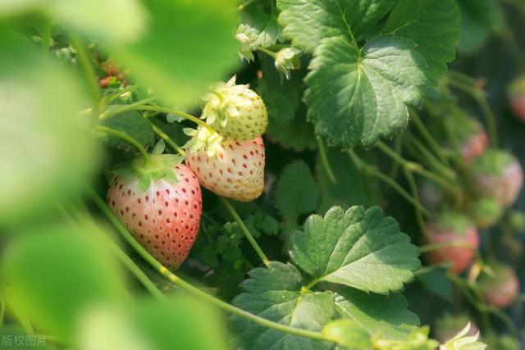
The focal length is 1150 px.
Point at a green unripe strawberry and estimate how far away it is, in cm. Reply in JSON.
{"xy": [235, 111], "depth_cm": 42.7}
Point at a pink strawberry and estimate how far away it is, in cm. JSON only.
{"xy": [159, 208], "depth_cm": 43.1}
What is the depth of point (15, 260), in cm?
24.9
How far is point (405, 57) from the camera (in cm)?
46.0
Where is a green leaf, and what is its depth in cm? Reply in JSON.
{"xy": [356, 249], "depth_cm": 44.2}
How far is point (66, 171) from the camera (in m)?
0.242
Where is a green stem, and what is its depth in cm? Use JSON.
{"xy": [191, 287], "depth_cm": 39.0}
